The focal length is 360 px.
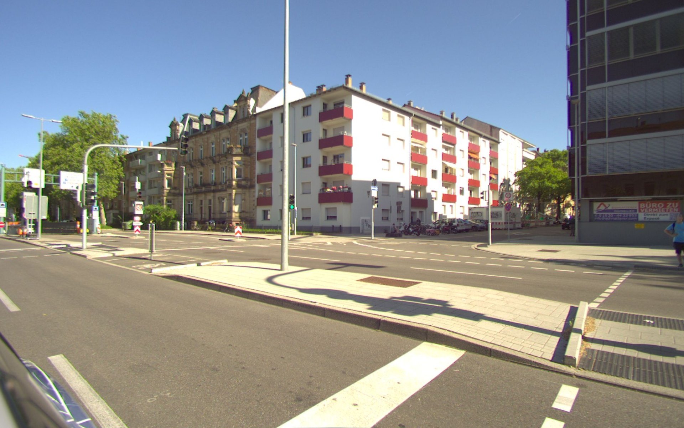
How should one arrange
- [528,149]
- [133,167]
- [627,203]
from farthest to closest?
[528,149]
[133,167]
[627,203]

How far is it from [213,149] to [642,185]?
47.9 meters

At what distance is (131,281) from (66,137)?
6533 centimetres

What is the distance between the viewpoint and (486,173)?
195ft

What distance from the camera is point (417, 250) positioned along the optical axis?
19.0 m

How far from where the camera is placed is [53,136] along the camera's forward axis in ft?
199

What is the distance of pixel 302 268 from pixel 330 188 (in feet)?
87.9

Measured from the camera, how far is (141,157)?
67.4 metres

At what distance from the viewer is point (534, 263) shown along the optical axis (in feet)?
44.7

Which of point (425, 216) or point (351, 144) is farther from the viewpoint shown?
point (425, 216)

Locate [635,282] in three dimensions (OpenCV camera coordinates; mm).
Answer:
(7422, 1676, 8844)

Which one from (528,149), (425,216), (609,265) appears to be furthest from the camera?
(528,149)

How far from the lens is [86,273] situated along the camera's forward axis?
1056 cm

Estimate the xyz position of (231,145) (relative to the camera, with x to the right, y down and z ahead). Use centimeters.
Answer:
(-1410, -875, 4768)

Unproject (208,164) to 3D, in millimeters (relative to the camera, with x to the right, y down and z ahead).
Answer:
(-18428, -6805, 51219)

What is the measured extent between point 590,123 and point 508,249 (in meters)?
9.95

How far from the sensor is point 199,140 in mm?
53691

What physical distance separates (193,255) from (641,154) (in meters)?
24.4

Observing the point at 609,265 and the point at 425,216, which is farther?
the point at 425,216

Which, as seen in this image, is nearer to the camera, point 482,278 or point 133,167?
point 482,278

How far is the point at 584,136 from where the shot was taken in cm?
2198

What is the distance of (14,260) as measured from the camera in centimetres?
1438

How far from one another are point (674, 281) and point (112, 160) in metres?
74.4
